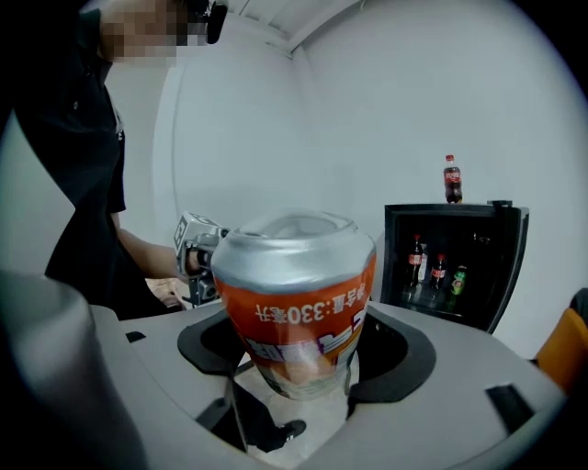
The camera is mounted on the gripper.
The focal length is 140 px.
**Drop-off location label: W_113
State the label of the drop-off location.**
The drop-off location is labelled W_113.

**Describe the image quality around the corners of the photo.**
Dark, with fisheye vignetting

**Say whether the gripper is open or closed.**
Open, around a can

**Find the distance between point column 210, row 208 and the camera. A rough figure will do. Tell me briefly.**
64 cm or so.

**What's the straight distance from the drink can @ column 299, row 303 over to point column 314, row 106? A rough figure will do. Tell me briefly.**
Close to 132 cm.

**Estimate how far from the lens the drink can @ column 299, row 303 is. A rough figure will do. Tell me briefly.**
Maybe 5 cm.

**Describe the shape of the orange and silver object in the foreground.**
It is roughly cylindrical, with a tapered silver end.

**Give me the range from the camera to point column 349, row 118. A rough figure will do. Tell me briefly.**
74 cm or so.

